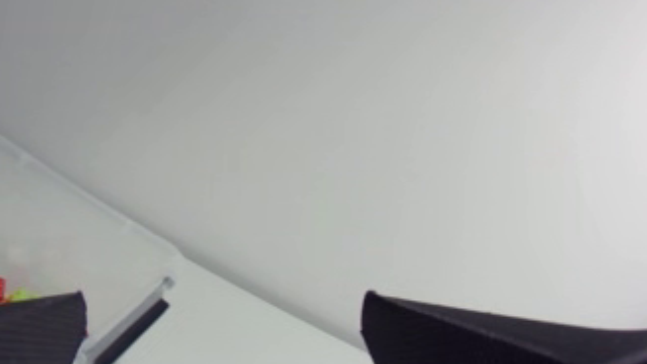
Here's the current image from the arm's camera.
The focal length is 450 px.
distant one of the surface at [220, 272], the surface at [416, 167] = The surface at [220, 272]
lens-to-surface at [315, 179] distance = 612 millimeters
the surface at [222, 177] or the surface at [68, 355] farther away = The surface at [222, 177]
the surface at [2, 343] or the surface at [554, 161] farther away = The surface at [554, 161]
the surface at [222, 177] to the surface at [416, 167] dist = 271 millimeters
